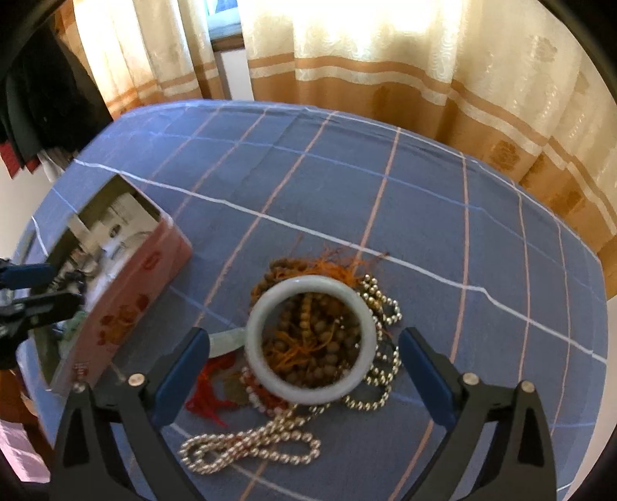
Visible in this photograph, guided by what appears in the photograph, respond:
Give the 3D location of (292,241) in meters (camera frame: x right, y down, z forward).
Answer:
(-0.007, -0.017, 0.187)

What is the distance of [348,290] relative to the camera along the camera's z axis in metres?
0.130

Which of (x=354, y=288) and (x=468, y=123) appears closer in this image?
(x=354, y=288)

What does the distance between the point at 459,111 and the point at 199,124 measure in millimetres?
586

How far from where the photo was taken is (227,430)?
123 millimetres

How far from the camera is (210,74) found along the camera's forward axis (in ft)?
1.924

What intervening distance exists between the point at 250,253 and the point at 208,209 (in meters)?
0.069

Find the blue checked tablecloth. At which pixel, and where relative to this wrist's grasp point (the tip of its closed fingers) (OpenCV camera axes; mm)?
[386, 185], offset (80, -111, 80)

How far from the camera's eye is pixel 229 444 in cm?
11.3

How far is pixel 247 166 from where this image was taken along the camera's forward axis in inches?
9.22

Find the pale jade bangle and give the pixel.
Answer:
[311, 339]

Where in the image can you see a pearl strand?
(251, 449)

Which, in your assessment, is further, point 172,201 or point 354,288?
point 172,201

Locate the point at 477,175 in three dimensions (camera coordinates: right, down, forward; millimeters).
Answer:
(212, -105, 211)

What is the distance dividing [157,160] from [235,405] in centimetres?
31.4

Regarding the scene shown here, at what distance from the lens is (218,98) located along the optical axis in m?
0.683

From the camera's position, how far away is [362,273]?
169mm

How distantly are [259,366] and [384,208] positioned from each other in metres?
0.162

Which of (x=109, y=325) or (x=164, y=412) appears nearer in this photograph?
(x=164, y=412)

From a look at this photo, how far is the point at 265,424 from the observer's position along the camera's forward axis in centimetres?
12.0
